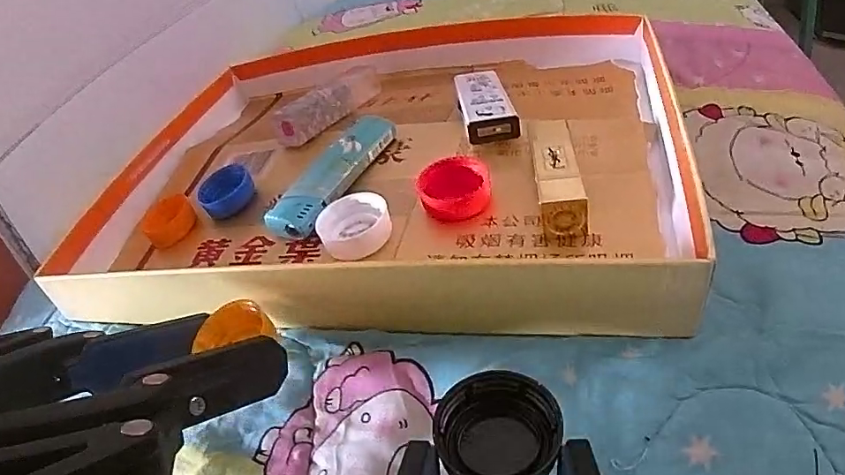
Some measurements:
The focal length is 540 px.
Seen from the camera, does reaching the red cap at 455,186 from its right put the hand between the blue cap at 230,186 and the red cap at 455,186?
No
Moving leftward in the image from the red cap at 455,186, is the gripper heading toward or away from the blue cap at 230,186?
Toward
